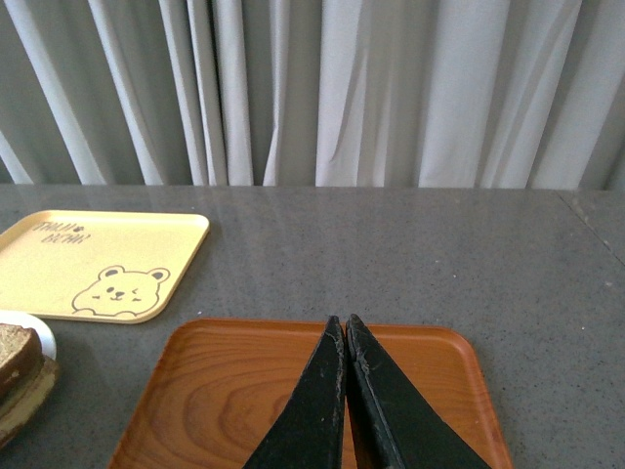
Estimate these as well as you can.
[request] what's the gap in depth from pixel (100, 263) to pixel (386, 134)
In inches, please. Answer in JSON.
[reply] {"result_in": 4.3}
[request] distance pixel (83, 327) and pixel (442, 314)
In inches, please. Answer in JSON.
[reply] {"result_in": 15.8}
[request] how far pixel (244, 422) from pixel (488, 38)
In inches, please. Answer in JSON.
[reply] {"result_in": 21.9}
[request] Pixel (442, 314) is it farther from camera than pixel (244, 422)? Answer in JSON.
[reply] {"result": true}
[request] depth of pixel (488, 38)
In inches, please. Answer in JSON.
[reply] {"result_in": 20.6}
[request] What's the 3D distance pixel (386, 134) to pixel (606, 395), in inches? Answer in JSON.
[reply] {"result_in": 17.6}
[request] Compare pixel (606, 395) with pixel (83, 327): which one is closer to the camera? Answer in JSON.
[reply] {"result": "pixel (606, 395)"}
